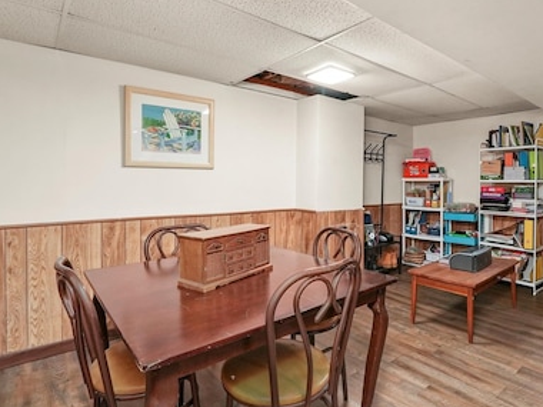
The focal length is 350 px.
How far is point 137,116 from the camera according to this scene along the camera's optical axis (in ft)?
9.86

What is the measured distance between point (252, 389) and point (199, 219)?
2080mm

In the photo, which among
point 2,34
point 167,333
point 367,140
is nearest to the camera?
point 167,333

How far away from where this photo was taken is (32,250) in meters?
2.69

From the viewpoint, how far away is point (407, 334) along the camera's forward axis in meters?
2.84

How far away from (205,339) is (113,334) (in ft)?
7.28

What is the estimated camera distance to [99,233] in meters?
2.92

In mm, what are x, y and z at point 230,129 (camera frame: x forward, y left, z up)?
(3526, 381, 765)

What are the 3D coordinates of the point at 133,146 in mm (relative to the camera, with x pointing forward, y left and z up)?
(3022, 1124, 494)

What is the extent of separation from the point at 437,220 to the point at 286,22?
13.0ft

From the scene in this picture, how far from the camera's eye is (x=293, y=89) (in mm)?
3635

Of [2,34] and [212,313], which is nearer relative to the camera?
[212,313]

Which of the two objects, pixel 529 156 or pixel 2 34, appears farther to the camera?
pixel 529 156

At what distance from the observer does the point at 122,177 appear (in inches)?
119

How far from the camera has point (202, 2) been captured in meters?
1.85

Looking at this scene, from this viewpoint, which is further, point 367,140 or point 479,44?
point 367,140

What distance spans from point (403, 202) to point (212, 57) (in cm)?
359

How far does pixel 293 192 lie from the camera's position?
405cm

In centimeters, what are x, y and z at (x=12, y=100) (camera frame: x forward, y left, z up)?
(257, 177, 73)

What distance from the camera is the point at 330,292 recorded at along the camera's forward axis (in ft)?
4.37

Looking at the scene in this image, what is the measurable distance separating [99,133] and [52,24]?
843 millimetres

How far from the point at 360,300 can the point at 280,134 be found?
2.59 meters

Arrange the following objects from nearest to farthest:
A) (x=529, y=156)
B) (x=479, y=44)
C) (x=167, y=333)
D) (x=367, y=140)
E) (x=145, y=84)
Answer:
(x=167, y=333)
(x=479, y=44)
(x=145, y=84)
(x=529, y=156)
(x=367, y=140)
